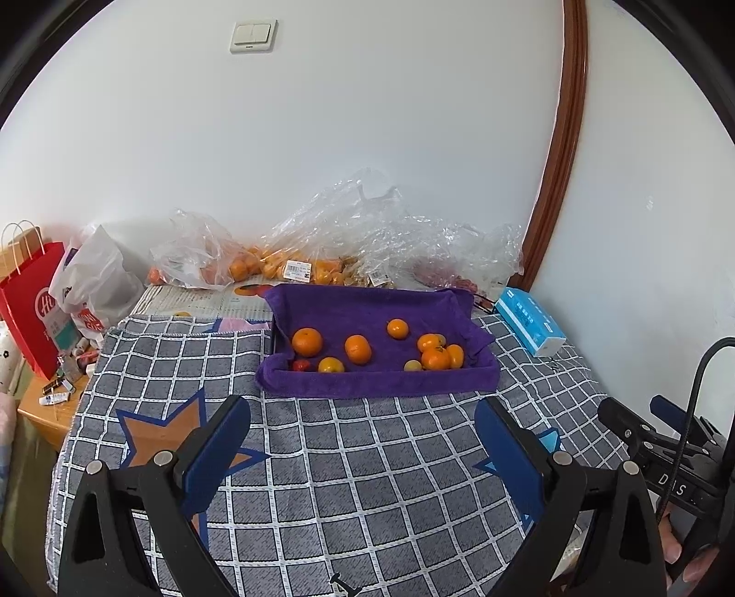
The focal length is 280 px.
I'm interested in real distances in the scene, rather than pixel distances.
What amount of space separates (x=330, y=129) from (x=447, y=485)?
615 mm

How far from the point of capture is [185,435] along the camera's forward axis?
24.6cm

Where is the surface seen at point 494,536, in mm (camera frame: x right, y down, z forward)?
(140, 230, 208)

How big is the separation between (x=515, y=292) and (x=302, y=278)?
433mm

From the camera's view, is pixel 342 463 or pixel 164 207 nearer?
pixel 342 463

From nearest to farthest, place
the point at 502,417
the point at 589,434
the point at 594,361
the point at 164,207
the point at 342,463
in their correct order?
the point at 502,417 → the point at 342,463 → the point at 589,434 → the point at 164,207 → the point at 594,361

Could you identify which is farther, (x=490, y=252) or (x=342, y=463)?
(x=490, y=252)

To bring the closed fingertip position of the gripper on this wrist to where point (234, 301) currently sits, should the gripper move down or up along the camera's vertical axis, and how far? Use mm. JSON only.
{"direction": "up", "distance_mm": 65}

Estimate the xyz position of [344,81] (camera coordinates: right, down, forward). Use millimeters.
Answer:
(-35, -470, 410)

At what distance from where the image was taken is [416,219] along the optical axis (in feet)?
1.616

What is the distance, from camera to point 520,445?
0.073 metres

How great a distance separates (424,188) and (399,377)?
44.9 cm

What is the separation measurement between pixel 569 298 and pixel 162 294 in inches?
37.19

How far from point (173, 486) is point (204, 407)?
0.888 ft

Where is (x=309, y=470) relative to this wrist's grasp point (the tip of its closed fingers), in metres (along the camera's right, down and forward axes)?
(-0.053, 0.117, 0.121)

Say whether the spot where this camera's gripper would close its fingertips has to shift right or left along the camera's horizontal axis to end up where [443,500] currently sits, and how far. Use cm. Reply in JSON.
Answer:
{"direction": "right", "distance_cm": 8.4}

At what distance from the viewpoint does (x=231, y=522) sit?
186 millimetres

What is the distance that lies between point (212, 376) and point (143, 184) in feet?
1.566

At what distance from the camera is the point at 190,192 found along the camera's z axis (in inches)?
18.62

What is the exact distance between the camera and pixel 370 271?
53.4 centimetres

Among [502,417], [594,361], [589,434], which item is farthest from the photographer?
[594,361]

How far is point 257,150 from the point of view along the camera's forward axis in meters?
0.463

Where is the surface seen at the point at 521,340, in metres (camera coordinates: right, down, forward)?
(0.313, 0.042, 0.493)

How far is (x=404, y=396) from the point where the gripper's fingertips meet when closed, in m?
0.243

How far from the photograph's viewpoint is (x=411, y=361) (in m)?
0.380

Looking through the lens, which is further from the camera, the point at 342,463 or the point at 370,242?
the point at 370,242

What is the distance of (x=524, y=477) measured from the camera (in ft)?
0.213
